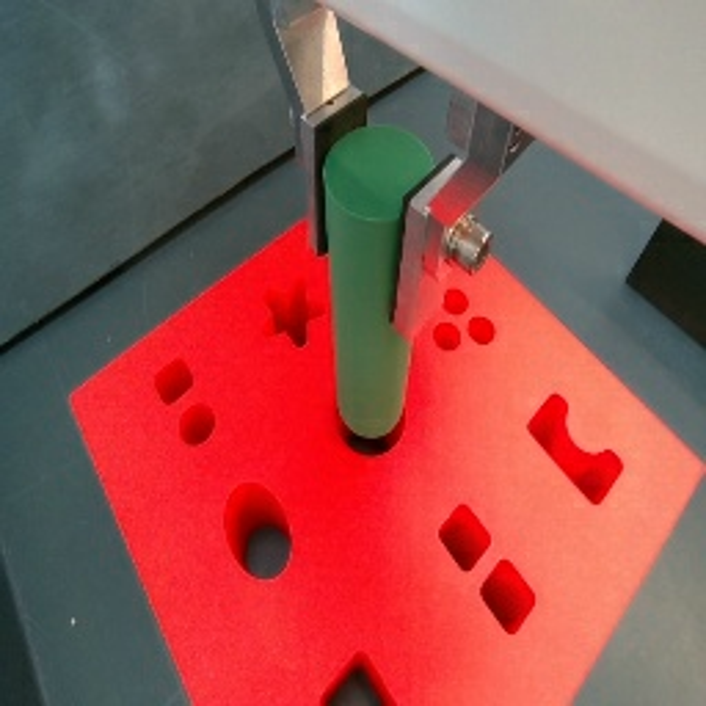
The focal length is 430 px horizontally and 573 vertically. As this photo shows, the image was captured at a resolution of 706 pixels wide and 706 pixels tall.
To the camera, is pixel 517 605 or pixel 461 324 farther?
pixel 461 324

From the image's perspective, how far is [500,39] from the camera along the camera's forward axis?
67 mm

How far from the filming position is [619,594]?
182 millimetres

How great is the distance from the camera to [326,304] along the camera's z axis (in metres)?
0.250

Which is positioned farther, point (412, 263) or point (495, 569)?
point (495, 569)

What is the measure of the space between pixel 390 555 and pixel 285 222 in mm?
222

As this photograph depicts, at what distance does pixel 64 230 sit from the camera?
0.299 m

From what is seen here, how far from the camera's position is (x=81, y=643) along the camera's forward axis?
0.714 feet

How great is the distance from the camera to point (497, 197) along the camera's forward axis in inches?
14.13

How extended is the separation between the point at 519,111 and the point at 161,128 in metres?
0.317

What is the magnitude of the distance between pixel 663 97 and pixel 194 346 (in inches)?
8.66

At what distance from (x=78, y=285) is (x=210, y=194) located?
0.109 m

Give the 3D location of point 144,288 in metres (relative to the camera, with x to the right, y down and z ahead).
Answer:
(-0.147, -0.038, 0.317)

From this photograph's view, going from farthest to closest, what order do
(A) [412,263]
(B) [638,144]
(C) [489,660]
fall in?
(C) [489,660] > (A) [412,263] > (B) [638,144]

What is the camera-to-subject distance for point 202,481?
204mm

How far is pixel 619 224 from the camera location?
346 mm

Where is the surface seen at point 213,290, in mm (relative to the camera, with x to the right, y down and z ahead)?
(-77, -29, 253)

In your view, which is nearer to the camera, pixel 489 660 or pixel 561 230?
pixel 489 660

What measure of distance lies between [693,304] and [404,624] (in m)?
0.263

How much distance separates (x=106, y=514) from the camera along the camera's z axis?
246 millimetres

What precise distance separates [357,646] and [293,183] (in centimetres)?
27.6

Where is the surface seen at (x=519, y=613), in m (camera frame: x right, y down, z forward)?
(0.079, 0.088, 0.194)

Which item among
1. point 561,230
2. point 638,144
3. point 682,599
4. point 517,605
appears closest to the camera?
point 638,144
